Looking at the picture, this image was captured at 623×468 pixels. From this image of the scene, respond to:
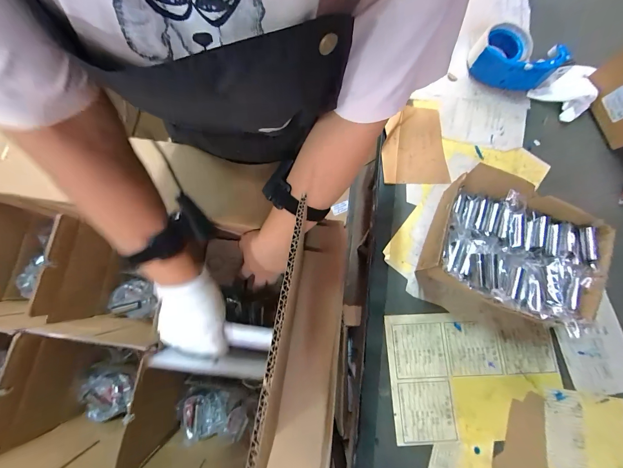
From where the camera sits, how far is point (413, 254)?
451 millimetres

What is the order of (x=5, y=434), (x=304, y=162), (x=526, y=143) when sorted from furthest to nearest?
(x=526, y=143) > (x=5, y=434) > (x=304, y=162)

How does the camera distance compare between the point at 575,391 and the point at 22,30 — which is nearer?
the point at 22,30

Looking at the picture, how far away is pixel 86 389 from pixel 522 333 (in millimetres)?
733

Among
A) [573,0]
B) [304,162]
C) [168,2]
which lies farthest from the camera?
[573,0]

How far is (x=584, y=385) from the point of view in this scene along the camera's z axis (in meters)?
0.400

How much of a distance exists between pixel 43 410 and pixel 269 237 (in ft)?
1.486

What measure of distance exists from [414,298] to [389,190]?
0.189 meters

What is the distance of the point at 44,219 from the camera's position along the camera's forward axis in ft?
1.792

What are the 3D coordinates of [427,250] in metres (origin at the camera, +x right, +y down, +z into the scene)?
(0.181, 0.026, 0.416)

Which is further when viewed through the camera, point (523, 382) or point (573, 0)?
point (573, 0)

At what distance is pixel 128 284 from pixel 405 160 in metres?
0.577

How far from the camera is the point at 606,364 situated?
0.406 metres

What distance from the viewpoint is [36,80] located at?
194 mm

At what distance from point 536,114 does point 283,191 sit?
0.521 m

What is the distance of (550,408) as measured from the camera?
1.297 feet

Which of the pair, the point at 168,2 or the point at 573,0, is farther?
the point at 573,0

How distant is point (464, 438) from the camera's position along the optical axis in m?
0.386

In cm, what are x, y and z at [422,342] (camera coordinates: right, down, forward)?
(17.4, 17.0, 42.0)

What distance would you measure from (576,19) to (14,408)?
4.610 feet

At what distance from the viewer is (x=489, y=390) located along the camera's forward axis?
0.401m

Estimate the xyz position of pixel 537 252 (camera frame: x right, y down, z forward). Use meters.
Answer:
(0.331, 0.027, 0.394)

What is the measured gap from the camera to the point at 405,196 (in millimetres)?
472
